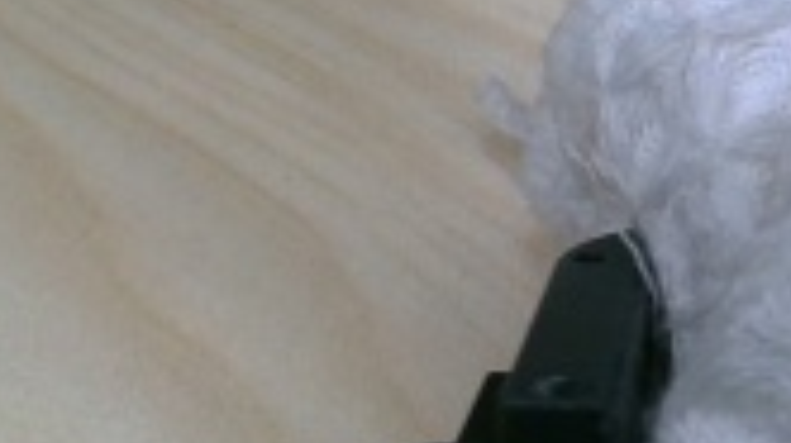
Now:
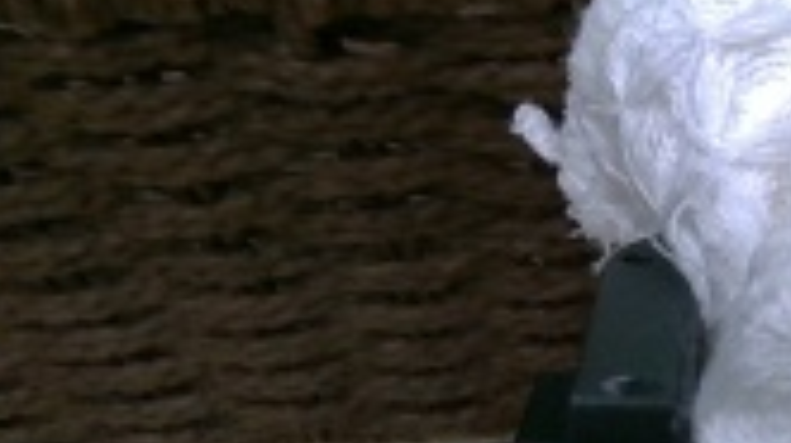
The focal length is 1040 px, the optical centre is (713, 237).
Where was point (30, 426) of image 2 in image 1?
out of view
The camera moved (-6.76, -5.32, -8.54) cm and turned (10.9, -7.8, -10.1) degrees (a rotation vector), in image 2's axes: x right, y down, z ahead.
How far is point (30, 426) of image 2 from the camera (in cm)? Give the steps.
Match in image 1: out of view, so can't triangulate
Estimated depth ≈ 18.8 cm
